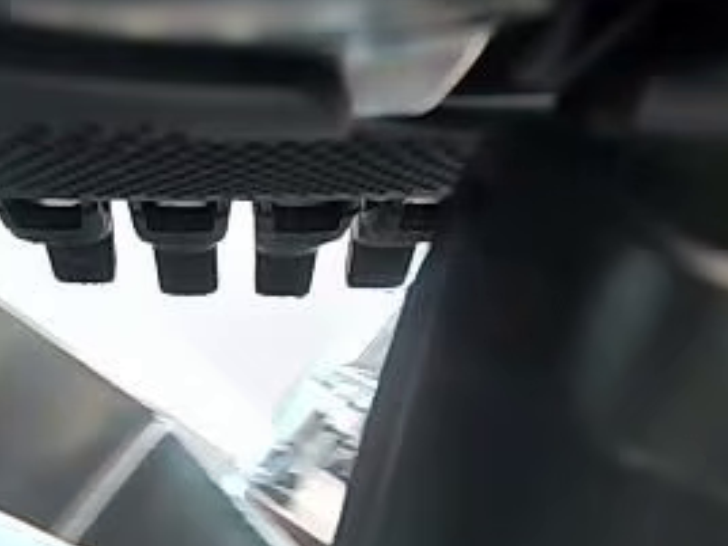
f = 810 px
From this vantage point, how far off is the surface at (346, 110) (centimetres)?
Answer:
5.6
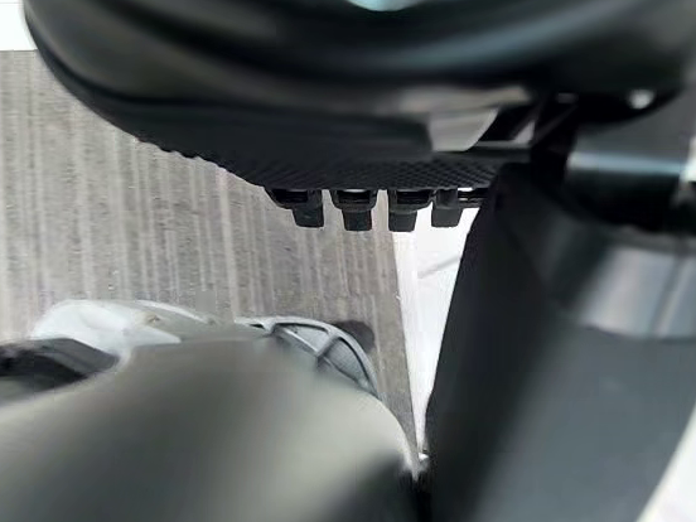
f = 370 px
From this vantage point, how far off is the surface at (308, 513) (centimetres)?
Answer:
6.0
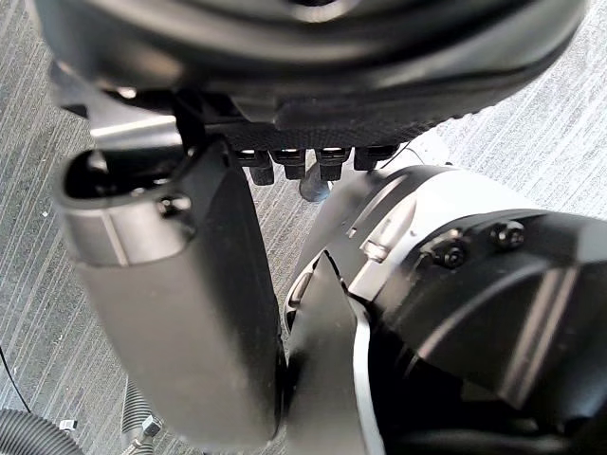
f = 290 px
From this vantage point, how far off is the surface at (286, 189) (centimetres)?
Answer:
63.8
